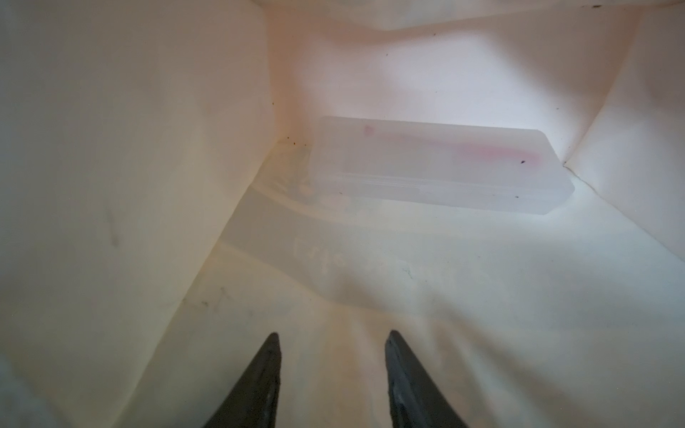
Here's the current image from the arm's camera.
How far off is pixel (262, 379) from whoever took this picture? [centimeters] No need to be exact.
Around 7 cm.
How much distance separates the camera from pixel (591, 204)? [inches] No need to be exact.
Somewhere near 8 in.
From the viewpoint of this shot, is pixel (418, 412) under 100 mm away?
Yes
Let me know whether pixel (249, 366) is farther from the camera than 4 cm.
Yes
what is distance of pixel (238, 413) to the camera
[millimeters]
Roughly 61 mm from the viewpoint.
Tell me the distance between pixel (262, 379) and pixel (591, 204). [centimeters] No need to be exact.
Estimated: 27 cm.
